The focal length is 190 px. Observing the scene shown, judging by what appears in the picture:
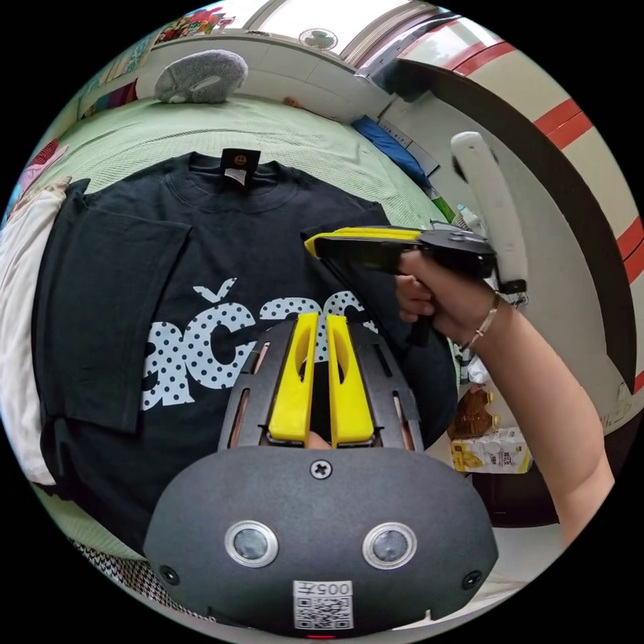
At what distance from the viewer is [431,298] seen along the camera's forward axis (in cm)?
16.1

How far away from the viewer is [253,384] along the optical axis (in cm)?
7.7

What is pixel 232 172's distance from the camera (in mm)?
220

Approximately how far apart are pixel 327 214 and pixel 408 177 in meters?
1.043

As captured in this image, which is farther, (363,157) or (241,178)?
(363,157)

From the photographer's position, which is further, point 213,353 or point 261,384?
point 213,353

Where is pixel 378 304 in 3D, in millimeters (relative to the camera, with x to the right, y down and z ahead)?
(85, -35, 286)

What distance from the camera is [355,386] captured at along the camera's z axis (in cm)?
8.0

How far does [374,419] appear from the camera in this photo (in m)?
0.067

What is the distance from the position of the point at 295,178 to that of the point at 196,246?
24.9 centimetres

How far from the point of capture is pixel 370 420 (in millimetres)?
67

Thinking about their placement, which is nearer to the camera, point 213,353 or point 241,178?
point 213,353

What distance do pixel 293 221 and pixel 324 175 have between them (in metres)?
0.237

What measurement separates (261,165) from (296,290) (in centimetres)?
29.1

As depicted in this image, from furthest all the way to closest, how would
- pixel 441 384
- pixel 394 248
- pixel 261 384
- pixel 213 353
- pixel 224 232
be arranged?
pixel 441 384 > pixel 224 232 > pixel 213 353 > pixel 394 248 > pixel 261 384

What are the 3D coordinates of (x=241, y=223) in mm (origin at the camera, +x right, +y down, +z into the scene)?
(-114, -142, 226)

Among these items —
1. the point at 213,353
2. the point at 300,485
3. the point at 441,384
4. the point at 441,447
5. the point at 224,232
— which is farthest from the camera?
the point at 441,447

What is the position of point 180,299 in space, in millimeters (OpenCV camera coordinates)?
(-153, -29, 166)

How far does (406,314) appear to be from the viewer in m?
0.179

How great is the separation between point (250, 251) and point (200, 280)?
74mm

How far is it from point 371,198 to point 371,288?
1.032 ft

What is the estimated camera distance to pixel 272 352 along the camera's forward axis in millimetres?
92

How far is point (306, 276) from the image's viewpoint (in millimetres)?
250
